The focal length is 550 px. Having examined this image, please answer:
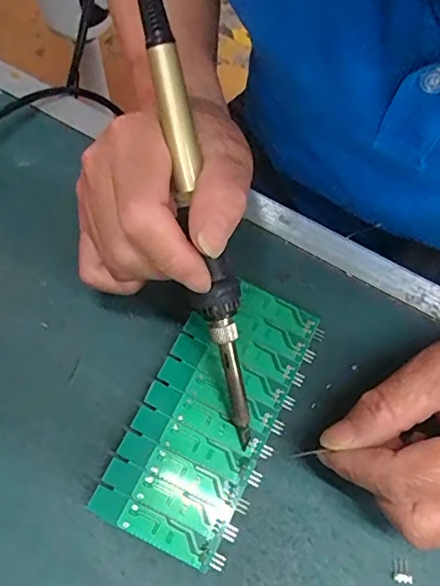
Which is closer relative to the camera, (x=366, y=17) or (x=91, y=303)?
(x=366, y=17)

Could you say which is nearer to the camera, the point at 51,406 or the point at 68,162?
the point at 51,406

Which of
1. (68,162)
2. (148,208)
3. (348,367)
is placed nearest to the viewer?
(148,208)

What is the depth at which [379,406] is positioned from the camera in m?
0.229

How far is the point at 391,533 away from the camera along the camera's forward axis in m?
0.262

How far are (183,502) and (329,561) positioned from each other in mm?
75

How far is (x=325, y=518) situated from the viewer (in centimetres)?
26.4

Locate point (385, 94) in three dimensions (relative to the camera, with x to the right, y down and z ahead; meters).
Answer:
(0.082, -0.098, 0.280)

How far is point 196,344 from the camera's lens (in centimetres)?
28.3

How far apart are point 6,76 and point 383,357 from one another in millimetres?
290

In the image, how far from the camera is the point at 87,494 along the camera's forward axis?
0.263 metres

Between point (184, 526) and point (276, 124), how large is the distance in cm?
25.9

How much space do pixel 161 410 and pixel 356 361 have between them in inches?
4.27

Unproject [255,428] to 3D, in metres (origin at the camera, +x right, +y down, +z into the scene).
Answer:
(0.018, 0.068, 0.273)

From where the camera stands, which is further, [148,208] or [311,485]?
[311,485]

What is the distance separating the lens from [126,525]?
0.817 feet

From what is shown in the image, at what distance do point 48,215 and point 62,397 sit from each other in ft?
0.355

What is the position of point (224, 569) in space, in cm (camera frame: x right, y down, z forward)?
(0.2, 13.1, 25.3)

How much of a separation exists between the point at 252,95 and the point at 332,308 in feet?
0.509

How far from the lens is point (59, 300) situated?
304 mm

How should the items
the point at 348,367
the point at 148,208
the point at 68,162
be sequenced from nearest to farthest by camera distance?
the point at 148,208, the point at 348,367, the point at 68,162

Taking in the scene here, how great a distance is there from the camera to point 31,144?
0.340 metres

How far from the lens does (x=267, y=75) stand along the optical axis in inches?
13.23
